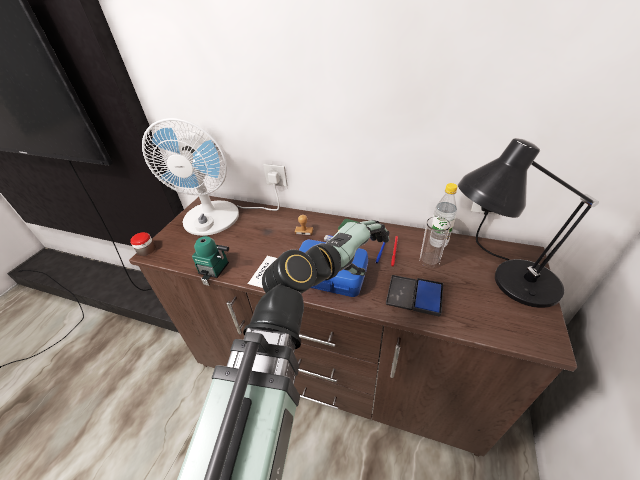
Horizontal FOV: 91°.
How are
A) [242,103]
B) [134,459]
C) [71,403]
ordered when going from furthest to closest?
1. [71,403]
2. [134,459]
3. [242,103]

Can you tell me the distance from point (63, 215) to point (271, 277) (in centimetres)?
184.0

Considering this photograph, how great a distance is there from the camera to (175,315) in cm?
126.7

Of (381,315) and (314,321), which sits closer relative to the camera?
(381,315)

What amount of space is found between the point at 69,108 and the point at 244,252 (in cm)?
80.0

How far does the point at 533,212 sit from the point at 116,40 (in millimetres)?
1426

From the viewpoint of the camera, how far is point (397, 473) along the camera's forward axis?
48.13 inches

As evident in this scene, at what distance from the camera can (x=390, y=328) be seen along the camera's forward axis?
865 millimetres

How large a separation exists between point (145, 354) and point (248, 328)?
156.3cm

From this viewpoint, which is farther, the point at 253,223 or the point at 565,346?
the point at 253,223

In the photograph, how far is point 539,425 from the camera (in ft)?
4.128

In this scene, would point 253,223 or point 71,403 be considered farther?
point 71,403

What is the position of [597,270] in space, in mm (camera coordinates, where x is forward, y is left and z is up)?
(1007, -882, -97)

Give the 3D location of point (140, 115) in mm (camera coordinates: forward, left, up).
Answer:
(1171, 663, 460)

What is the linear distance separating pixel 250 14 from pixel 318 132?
1.176 feet

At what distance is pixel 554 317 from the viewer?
32.05 inches

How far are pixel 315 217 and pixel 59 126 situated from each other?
1015 mm

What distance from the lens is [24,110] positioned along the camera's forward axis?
3.904 feet

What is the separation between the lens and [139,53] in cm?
103.7

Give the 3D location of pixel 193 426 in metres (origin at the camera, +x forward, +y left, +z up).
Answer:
(1.390, 0.555, -0.818)

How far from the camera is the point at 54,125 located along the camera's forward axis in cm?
119.0

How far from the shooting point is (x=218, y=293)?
104.4 cm

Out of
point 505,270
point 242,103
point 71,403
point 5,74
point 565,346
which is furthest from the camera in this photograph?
point 71,403
